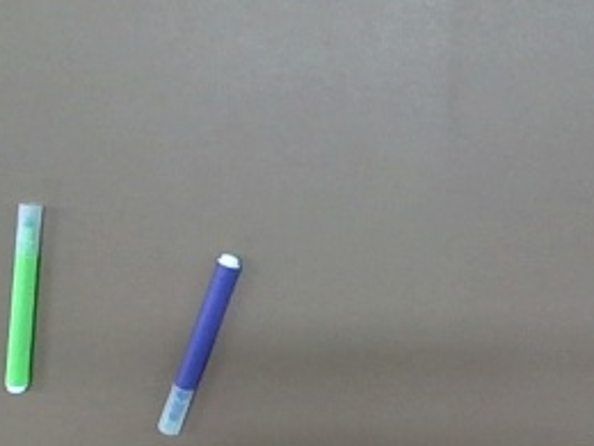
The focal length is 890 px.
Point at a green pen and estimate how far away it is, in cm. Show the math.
Location: (23, 298)
Edges: (16, 392), (30, 205)
Size in pixels = √((30 − 16)² + (392 − 205)²) = 188 px
Real size ≈ 12.7 cm
Distance from the camera = focal length × real size ÷ size in pixels = 890 × 12.7 ÷ 188 = 60.1 cm
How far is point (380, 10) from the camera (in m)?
0.56
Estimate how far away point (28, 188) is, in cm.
57.9
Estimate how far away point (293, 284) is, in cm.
58.3
